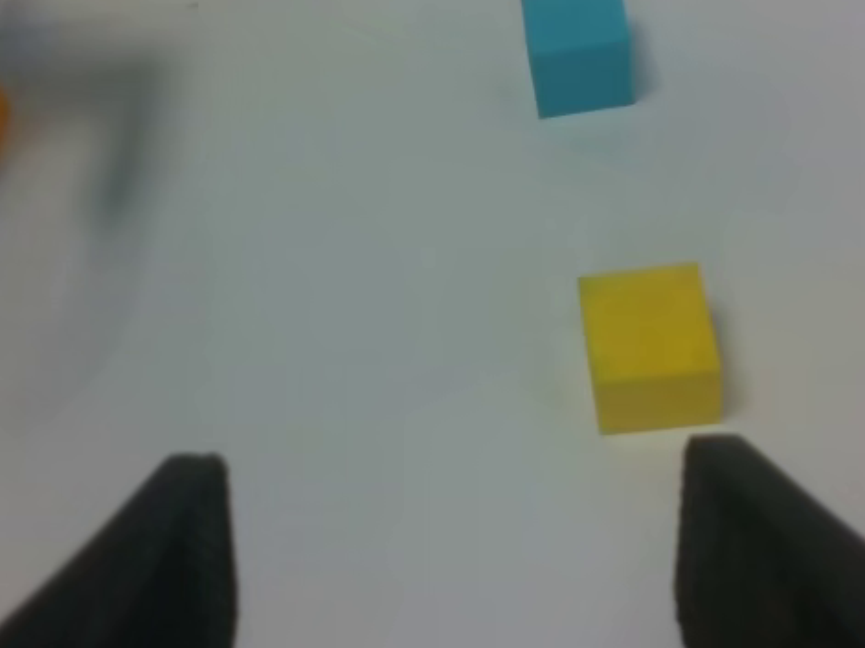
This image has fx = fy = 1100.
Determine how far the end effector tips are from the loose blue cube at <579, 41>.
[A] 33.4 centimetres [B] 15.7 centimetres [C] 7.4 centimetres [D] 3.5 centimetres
A
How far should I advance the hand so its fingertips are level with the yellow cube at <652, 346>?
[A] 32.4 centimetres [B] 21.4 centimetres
B
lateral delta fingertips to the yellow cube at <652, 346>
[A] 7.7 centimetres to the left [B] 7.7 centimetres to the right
B
